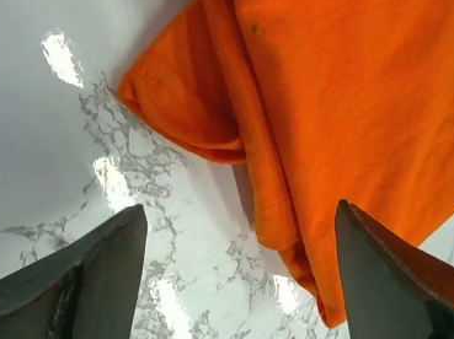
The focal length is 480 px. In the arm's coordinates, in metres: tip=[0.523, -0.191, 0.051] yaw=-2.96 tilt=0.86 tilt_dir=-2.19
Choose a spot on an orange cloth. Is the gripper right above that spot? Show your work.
Orange cloth: at (357, 54)
Where the gripper would land: (171, 179)
Offset right in the image ≈ 0.069 m
Offset up in the image ≈ 0.042 m
Image right, in the arm's axes = (cos(yaw), sin(yaw)) = (cos(-2.96), sin(-2.96)) = (-0.984, -0.181)
Image up, in the arm's axes = (-sin(yaw), cos(yaw)) = (0.181, -0.984)
Move = offset right × image right + offset up × image up = 0.069 × (-0.984, -0.181) + 0.042 × (0.181, -0.984) = (-0.060, -0.054) m
Goal = tip + move = (0.523, -0.191) + (-0.060, -0.054) = (0.463, -0.245) m
Distance to move = √((-0.060)² + (-0.054)²) = 0.081 m
Lined up (within 0.02 m)? 0.081 ≥ 0.02, so no
